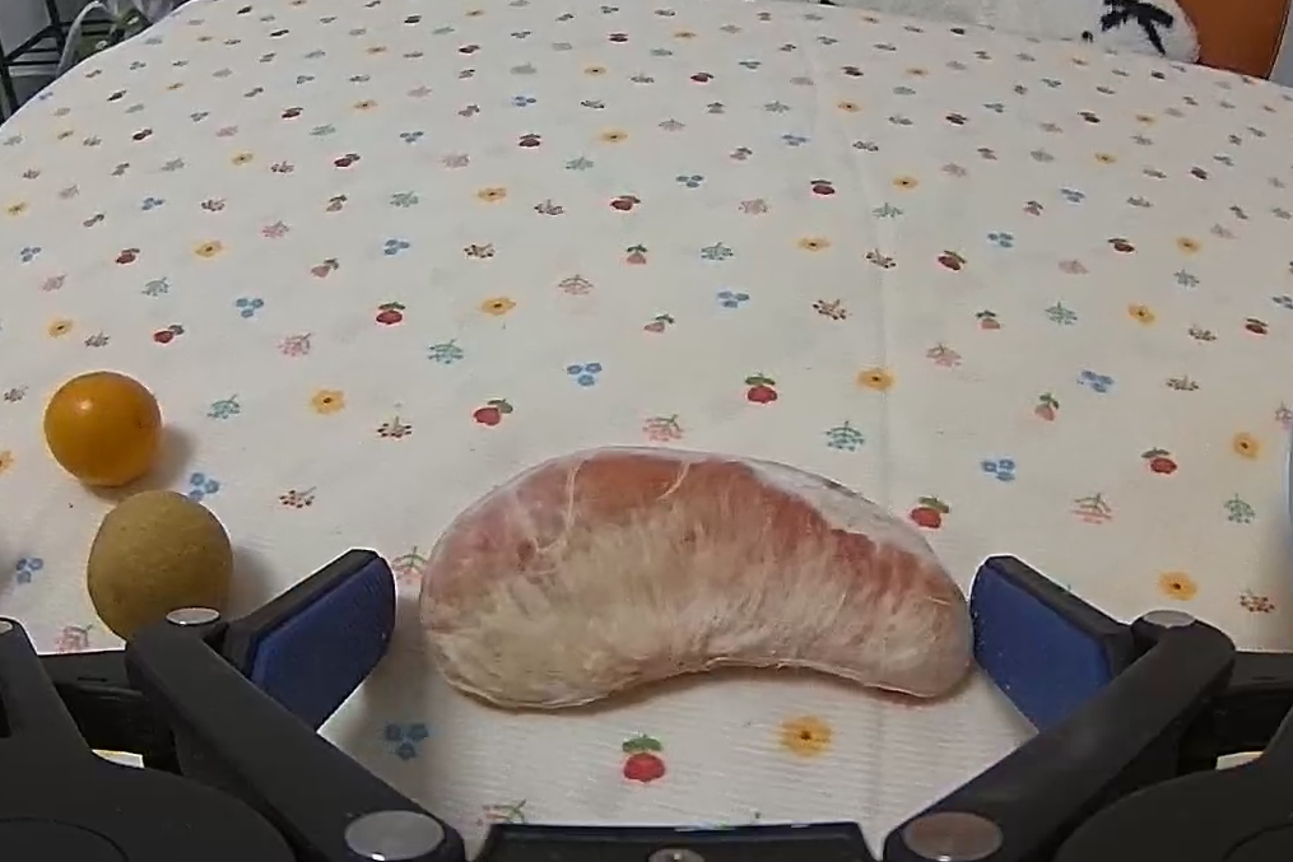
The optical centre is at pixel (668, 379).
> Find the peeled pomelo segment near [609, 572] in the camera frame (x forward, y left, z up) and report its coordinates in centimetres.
(14.3, 1.0, -3.7)
